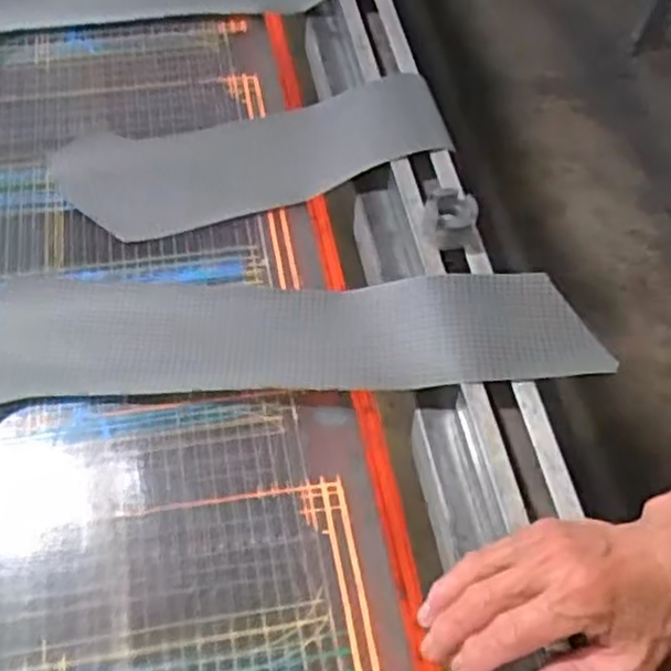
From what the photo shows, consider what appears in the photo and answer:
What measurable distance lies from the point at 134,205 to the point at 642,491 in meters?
1.060

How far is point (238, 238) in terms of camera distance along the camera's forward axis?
1.978 feet

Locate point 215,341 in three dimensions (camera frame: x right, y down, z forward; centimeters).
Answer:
(-8.6, 0.4, 54.4)

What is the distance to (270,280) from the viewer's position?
58.9 cm

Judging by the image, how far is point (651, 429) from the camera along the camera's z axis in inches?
54.11

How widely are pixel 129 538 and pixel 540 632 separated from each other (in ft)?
0.811

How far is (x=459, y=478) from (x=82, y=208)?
0.360 metres

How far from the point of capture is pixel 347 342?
0.547 metres

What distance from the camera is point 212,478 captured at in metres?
0.505

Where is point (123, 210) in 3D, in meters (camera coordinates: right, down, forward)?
(-0.171, -0.101, 0.604)

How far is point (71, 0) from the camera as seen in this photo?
28.82 inches

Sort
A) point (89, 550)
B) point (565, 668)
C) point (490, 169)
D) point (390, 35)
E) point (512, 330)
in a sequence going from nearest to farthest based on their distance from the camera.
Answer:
point (565, 668) < point (89, 550) < point (512, 330) < point (390, 35) < point (490, 169)

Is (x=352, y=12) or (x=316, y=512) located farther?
(x=352, y=12)

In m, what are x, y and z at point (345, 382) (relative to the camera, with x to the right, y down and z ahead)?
(0.007, 0.032, 0.531)

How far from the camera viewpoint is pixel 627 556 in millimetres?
421

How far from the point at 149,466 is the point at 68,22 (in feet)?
1.523

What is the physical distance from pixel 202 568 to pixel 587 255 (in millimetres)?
1276

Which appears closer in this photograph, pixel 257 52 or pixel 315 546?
pixel 315 546

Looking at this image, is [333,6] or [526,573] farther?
[333,6]

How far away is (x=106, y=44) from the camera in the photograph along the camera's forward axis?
28.20 inches

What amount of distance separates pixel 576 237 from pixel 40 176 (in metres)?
1.209

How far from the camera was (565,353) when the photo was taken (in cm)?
53.3

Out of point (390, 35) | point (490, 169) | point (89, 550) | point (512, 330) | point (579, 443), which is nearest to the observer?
point (89, 550)
